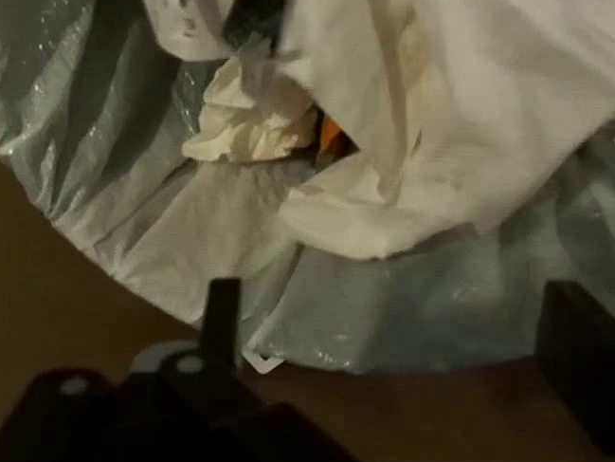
**Out of the spot at pixel (21,410) and the spot at pixel (604,106), which is closer in?**
spot at pixel (21,410)

**From the camera's point of view, is the spot at pixel (504,233) more than 210 mm away?**
yes

**How much distance separates the camera from the spot at pixel (600,80)? Measure in millimeters. Leave out the unit.**
225

**The spot at pixel (600,80) to the spot at pixel (504,233), how far? Measure in millimeters. Leave out the unit.**
91

**From this vantage point, how far off is the spot at pixel (452,235)? Measure in millimeters. Leave out the unit.**
317

